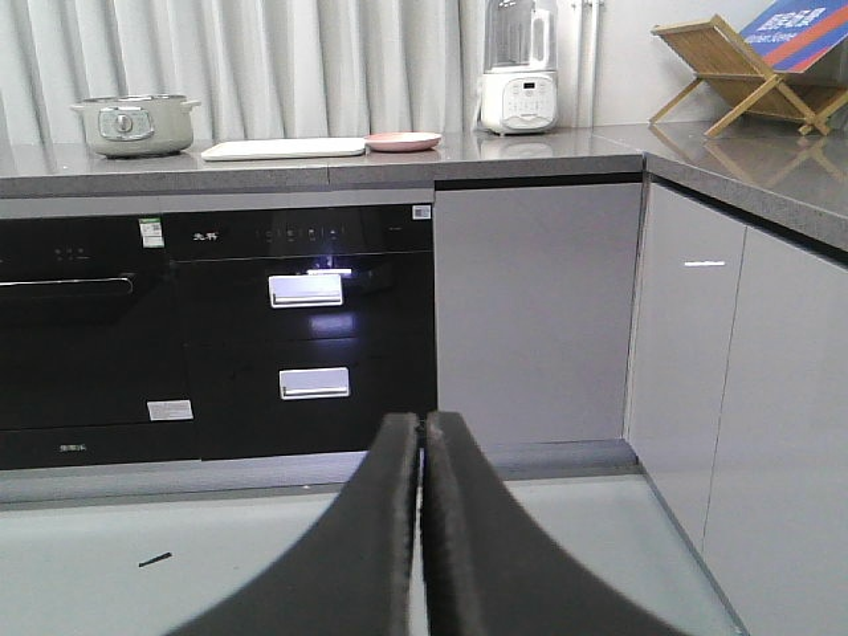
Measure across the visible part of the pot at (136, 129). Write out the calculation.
Real size ≈ 13.6 cm
Edge pixels: (134, 95), (138, 155)
Apparent size = √((138 - 134)² + (155 - 95)²) = 60 px
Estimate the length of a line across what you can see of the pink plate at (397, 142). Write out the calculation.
Real size ≈ 17.4 cm
Edge pixels: (366, 142), (437, 142)
Apparent size = 437 - 366 = 71 px
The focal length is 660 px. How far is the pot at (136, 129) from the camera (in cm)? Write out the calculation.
Distance = focal length × real size / apparent size = 660 × 13.6 / 60 = 149.6 cm
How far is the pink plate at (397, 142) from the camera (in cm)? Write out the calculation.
Distance = focal length × real size / apparent size = 660 × 17.4 / 71 = 161.7 cm
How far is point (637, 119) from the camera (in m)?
2.02
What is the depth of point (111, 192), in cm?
140.8
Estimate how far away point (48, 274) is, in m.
1.47
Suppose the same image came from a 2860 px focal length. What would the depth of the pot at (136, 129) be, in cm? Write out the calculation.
Distance = focal length × real size / apparent size = 2860 × 13.6 / 60 = 648.3 cm
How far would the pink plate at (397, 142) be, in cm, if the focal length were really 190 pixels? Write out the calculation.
Distance = focal length × real size / apparent size = 190 × 17.4 / 71 = 46.6 cm
